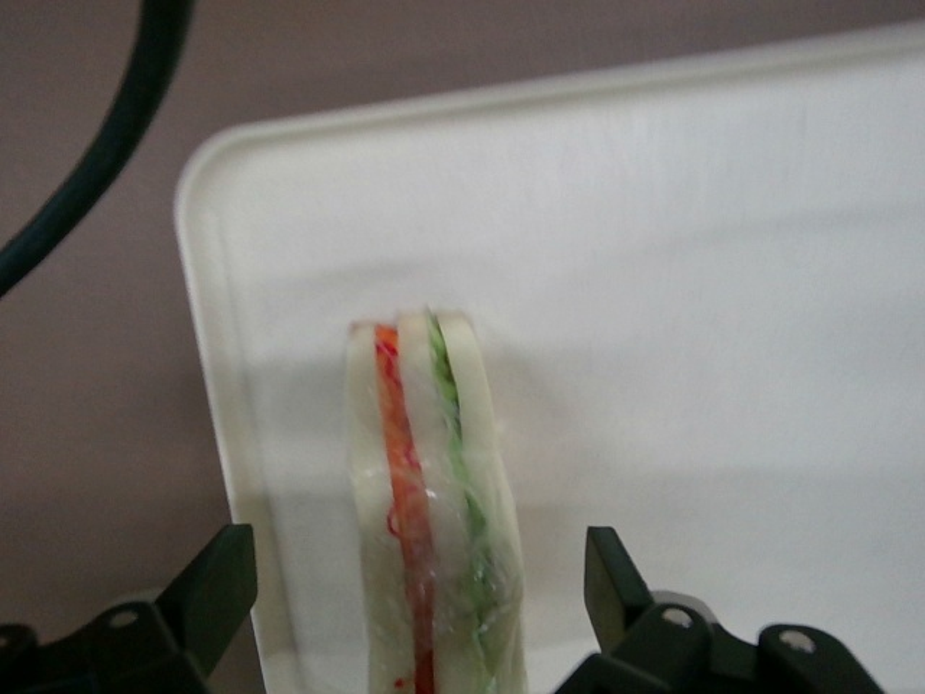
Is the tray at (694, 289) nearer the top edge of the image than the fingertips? Yes
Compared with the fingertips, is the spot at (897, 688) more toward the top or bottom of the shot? Bottom
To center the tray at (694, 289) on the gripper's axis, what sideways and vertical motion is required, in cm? Right 9.8 centimeters and up 6.8 centimeters
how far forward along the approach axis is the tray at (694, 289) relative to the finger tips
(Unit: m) 0.058 meters
